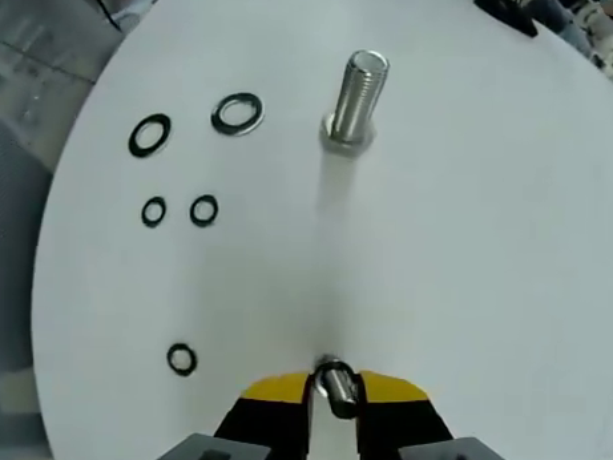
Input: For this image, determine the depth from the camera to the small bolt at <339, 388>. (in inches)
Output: The small bolt at <339, 388> sits about 5 in away.
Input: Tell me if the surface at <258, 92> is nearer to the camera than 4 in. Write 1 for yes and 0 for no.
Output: 0
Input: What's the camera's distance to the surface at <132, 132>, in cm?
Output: About 17 cm.
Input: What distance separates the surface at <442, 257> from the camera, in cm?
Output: 15 cm.
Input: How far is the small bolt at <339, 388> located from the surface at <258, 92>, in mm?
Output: I'd say 185 mm.
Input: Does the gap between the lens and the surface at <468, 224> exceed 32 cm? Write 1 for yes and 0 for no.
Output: 0
